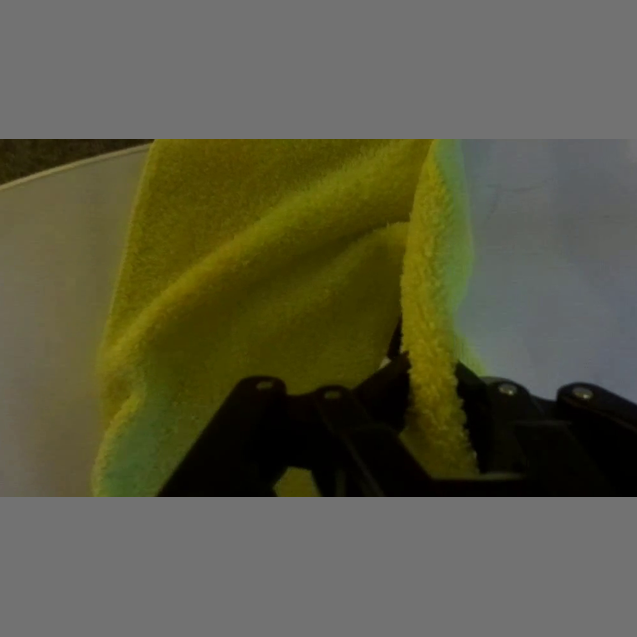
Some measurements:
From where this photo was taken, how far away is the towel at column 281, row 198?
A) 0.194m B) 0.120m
A
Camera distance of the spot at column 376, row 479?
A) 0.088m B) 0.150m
A
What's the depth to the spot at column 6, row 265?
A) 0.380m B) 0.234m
B
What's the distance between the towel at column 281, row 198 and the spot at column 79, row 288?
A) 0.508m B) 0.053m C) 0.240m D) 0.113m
D
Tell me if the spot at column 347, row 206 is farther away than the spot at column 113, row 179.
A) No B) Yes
A
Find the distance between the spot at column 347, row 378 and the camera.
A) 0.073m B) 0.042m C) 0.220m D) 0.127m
C
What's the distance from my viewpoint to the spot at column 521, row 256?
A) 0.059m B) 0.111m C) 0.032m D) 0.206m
D
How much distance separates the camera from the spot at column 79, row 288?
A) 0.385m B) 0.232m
B
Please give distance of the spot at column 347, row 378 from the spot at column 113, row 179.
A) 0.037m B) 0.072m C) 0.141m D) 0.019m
C
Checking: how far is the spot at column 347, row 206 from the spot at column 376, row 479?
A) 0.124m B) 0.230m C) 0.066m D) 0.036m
A
